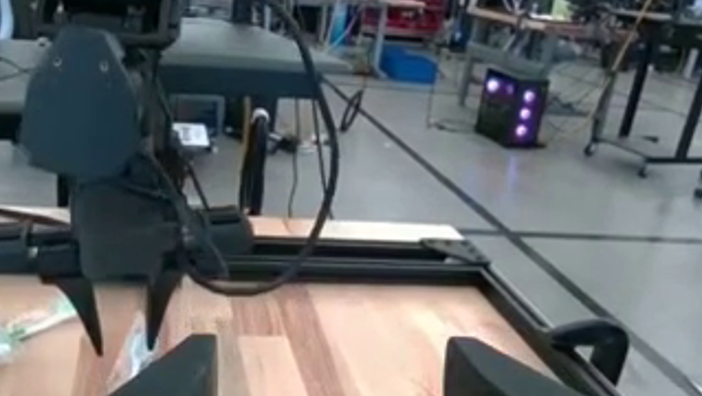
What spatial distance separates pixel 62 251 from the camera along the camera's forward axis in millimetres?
444

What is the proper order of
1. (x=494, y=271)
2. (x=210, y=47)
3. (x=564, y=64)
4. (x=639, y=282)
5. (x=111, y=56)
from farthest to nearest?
(x=564, y=64)
(x=639, y=282)
(x=210, y=47)
(x=494, y=271)
(x=111, y=56)

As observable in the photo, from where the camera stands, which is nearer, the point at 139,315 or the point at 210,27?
the point at 139,315

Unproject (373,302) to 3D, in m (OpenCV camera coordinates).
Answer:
(0.020, 0.104, 0.712)

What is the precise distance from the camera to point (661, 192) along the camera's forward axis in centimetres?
465.8

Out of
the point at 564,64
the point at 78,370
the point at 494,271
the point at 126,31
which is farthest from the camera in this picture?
the point at 564,64

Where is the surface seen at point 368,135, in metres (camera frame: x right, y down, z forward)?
(0.103, -0.421, 4.954)

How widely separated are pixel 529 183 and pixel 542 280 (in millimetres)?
1409

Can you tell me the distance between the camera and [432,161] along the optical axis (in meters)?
4.58

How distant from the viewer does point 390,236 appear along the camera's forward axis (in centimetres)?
89.0

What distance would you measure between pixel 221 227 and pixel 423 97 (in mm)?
5777

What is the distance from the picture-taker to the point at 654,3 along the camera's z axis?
16.006ft

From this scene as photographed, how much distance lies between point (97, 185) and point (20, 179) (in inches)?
115.69

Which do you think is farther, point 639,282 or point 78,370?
point 639,282

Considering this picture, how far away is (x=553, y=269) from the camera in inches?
125.95

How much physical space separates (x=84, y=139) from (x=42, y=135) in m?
0.02

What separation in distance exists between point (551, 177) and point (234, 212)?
4.35 metres

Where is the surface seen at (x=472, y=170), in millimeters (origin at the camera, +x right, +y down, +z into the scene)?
(721, -161, 4504)

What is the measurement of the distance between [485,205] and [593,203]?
28.73 inches

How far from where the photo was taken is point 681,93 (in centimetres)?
621.3

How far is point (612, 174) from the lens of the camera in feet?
16.05

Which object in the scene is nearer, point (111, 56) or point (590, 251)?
point (111, 56)

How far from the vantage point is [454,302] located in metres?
0.74
